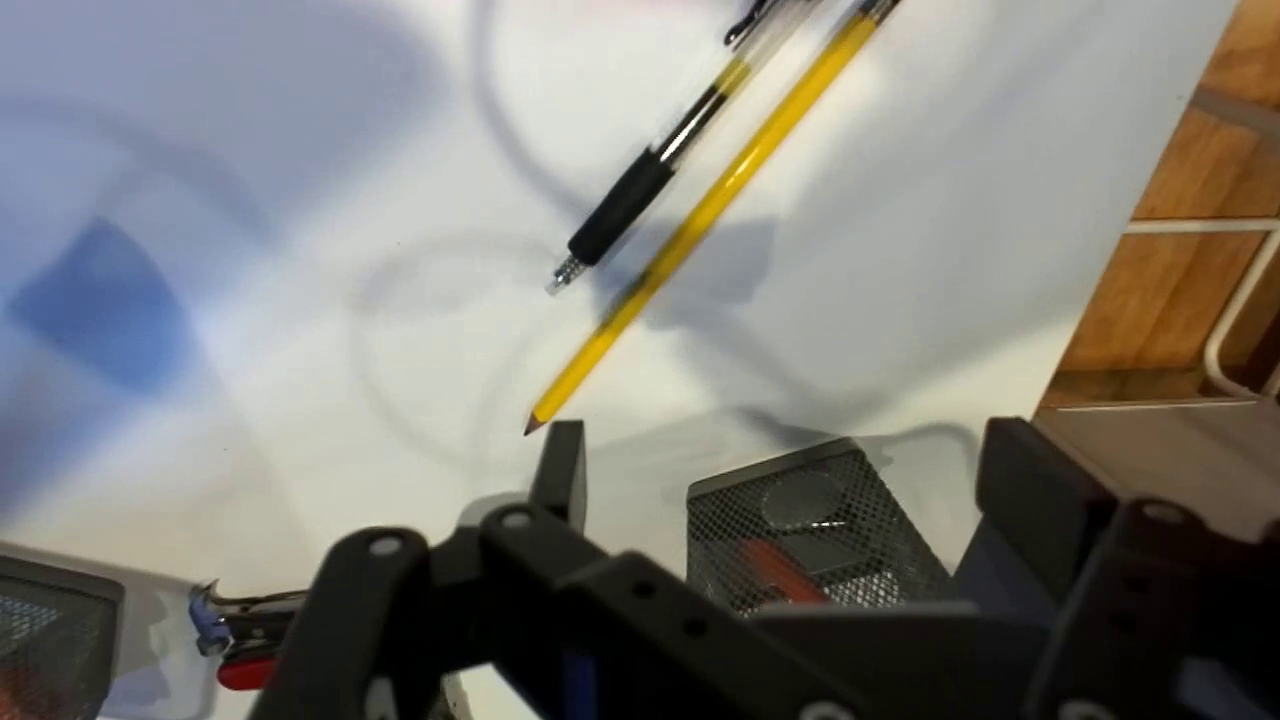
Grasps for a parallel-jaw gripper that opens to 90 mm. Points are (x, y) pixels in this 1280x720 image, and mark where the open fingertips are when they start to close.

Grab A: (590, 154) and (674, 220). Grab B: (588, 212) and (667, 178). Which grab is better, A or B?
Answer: A

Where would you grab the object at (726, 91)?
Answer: [[595, 143], [679, 217]]

